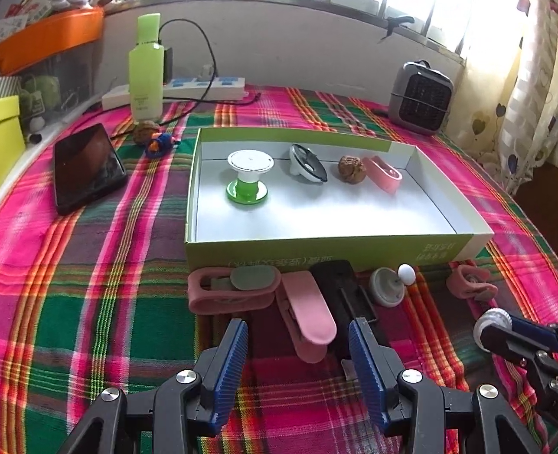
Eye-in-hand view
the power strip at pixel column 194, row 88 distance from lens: 0.38 m
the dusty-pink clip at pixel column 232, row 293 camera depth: 0.13 m
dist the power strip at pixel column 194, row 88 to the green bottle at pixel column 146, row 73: 0.11 m
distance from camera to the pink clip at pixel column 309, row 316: 0.12 m
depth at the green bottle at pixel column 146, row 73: 0.27 m
